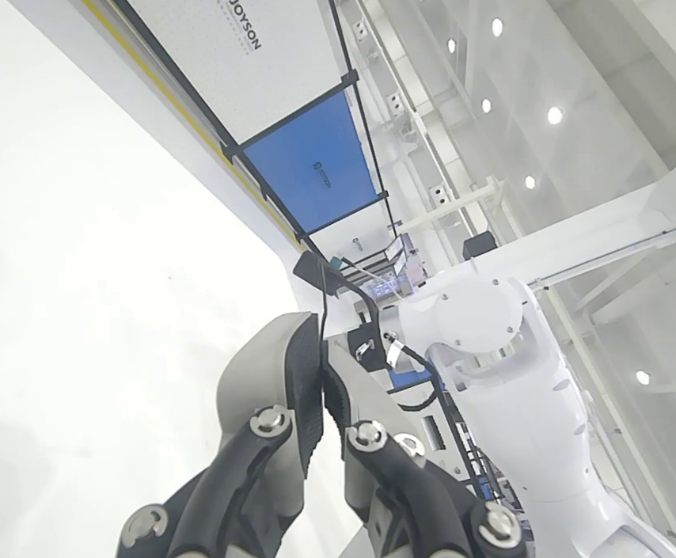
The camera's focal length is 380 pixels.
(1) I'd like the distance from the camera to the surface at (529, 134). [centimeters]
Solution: 421.1 cm
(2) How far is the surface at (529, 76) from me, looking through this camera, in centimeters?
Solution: 409.1 cm
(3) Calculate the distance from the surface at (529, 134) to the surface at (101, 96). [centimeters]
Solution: 462.4 cm
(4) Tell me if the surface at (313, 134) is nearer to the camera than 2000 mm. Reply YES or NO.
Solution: NO
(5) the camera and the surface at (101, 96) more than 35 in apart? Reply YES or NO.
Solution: NO
